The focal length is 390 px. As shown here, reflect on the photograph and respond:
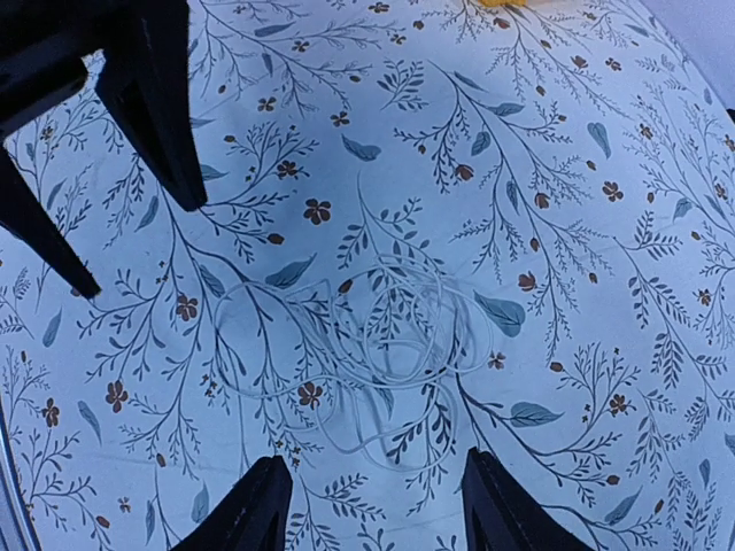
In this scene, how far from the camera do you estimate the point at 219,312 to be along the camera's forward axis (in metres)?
0.211

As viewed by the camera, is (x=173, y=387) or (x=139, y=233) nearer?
(x=173, y=387)

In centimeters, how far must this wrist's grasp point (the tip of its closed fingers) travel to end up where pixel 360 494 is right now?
11.2

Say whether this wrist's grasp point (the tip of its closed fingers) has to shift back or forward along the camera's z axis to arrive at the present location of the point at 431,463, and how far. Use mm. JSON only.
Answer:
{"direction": "forward", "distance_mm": 96}

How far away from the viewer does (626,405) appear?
19.5 centimetres

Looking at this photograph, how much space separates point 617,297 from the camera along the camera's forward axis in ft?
0.698

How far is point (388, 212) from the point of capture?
0.744 ft

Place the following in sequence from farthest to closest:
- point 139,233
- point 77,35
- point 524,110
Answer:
1. point 524,110
2. point 139,233
3. point 77,35

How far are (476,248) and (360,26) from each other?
202mm

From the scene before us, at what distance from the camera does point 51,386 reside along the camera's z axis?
19.6cm

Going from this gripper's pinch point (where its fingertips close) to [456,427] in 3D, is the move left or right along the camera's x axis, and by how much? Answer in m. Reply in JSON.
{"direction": "right", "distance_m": 0.045}

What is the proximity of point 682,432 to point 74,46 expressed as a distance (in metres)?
0.376

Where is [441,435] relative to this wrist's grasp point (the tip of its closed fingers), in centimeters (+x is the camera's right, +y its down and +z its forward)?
(3.7, 3.4, 10.0)

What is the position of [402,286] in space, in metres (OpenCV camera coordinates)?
(0.018, 0.007, 0.215)

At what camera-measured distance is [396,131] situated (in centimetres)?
24.2

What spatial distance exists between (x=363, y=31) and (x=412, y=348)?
241 millimetres

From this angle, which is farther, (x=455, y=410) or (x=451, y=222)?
(x=451, y=222)

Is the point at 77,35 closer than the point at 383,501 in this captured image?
Yes

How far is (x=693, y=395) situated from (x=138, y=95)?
0.357m

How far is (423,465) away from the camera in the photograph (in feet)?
0.621

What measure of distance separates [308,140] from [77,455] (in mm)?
257

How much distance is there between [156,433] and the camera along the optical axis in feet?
0.628

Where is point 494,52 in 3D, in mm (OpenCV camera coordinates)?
(99, -174, 265)

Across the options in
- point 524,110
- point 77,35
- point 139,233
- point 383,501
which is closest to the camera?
point 77,35

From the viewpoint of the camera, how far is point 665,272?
0.713ft

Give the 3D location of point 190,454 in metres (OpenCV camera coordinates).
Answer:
(-0.101, 0.102, 0.189)

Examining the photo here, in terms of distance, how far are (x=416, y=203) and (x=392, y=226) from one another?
2.1 cm
